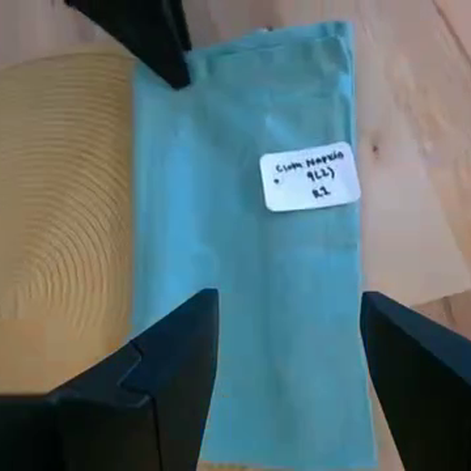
How long is the white handwritten label please?
Options: 0.027 metres | 0.052 metres
0.052 metres
